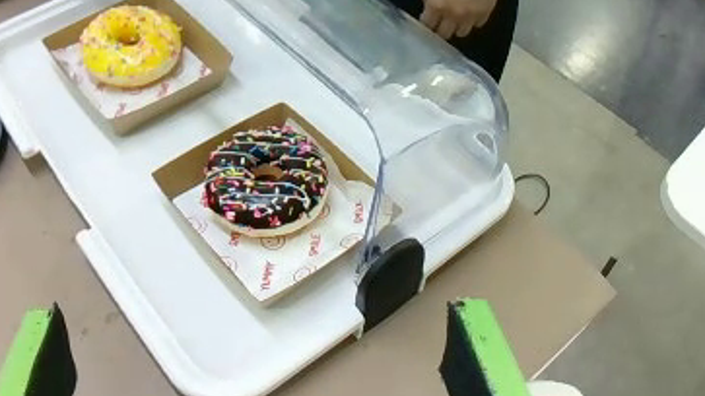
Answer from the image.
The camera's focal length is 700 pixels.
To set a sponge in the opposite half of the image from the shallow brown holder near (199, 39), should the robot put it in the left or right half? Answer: right
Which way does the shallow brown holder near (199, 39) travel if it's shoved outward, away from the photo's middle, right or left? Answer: left
